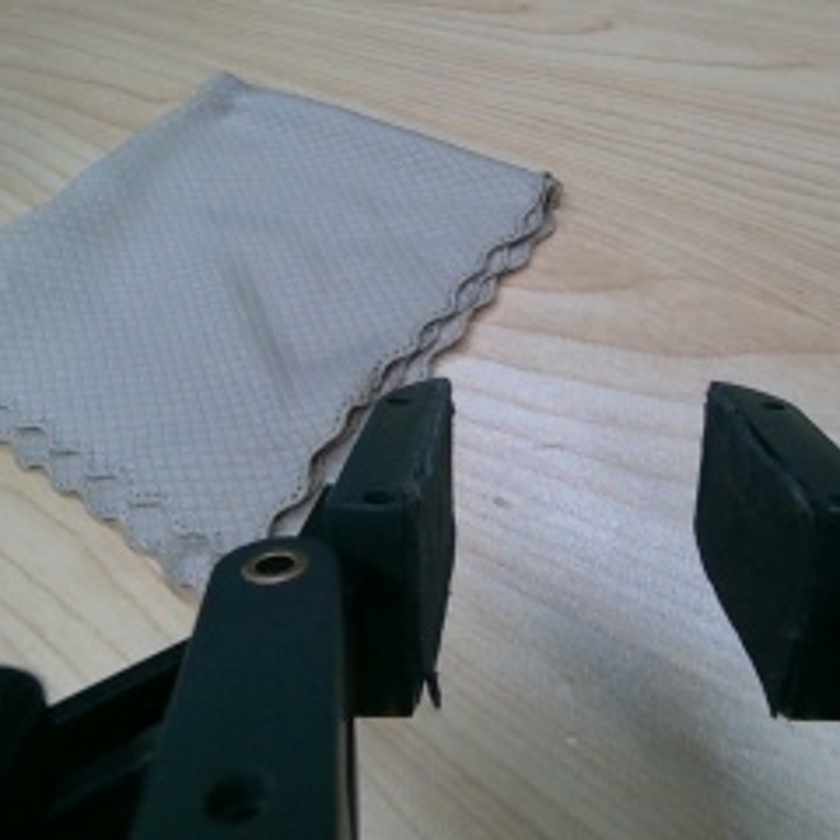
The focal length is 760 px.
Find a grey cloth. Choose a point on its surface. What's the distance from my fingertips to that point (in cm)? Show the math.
Where the fingertips would meet: pixel (576, 478), depth ≈ 11.2 cm
Grey cloth: pixel (166, 337), depth ≈ 18.9 cm
Forward = object depth − fingertip depth = 18.9 − 11.2 = 7.7 cm
Right of the fingertips ≈ -9.6 cm
Down from the fingertips ≈ -2.9 cm
Distance = √(forward² + right² + down²) = √(7.7² + (-9.6)² + (-2.9)²) = 12.6 cm
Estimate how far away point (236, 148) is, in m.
0.231
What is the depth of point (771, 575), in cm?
7.8
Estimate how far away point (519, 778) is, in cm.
12.3
